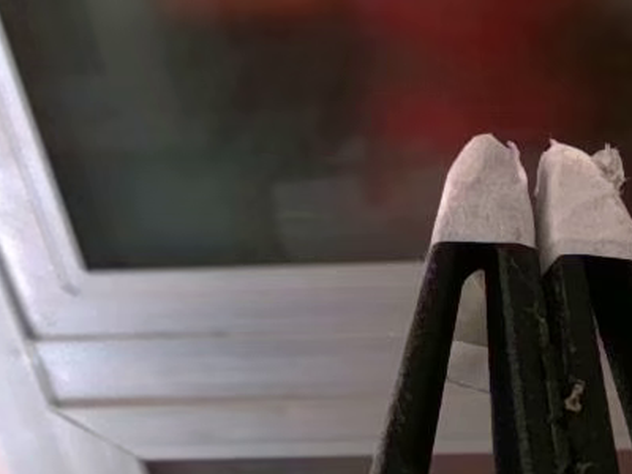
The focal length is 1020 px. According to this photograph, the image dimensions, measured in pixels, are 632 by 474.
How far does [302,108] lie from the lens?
1.333 ft

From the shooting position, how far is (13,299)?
47.9 cm

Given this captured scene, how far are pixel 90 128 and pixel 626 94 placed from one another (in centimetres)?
21.2

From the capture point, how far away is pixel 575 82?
0.382m

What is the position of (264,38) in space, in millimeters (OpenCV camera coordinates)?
(-18, -75, 393)

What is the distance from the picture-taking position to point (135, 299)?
0.470m

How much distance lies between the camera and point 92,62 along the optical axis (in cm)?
40.9

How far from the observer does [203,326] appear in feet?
1.547

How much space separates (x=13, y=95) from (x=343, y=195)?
13.5cm

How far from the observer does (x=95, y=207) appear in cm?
44.7

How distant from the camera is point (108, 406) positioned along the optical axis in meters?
0.506

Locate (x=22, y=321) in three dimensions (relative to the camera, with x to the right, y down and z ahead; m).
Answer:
(-0.131, 0.038, 0.485)

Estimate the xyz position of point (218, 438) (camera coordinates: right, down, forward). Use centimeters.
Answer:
(-4.5, 9.6, 50.7)

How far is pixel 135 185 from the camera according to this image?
0.438 meters
